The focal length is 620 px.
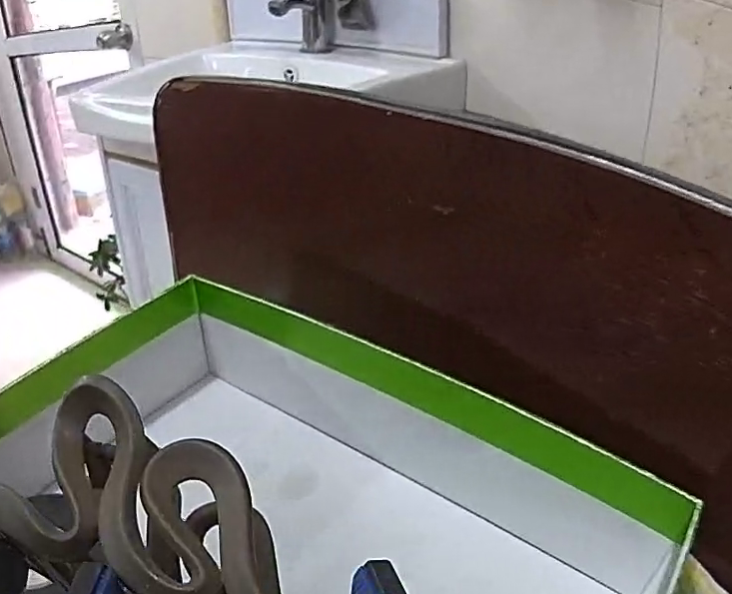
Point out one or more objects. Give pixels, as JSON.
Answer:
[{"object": "washbasin", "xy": [206, 68]}]

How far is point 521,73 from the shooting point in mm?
715

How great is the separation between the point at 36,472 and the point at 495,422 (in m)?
0.221

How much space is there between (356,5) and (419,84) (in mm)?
151

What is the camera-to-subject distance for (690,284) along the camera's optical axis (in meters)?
0.188

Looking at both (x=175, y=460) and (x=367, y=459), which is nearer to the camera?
(x=175, y=460)

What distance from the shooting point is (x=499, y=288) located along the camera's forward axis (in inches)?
9.62

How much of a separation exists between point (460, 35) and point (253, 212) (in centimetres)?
54.1

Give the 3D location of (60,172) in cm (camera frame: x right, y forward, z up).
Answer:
(-102.8, 193.2, 47.3)

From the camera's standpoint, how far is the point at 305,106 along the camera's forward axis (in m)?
0.277

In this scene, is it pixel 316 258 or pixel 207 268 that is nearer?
pixel 316 258

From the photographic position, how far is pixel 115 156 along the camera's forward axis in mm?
812

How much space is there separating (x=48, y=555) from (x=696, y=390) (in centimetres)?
21.1

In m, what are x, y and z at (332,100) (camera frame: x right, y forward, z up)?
(-0.012, 0.265, 0.088)

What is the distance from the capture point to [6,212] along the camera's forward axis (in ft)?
6.433

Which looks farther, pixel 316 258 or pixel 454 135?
pixel 316 258

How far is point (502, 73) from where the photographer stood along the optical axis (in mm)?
732

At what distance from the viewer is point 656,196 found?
187mm
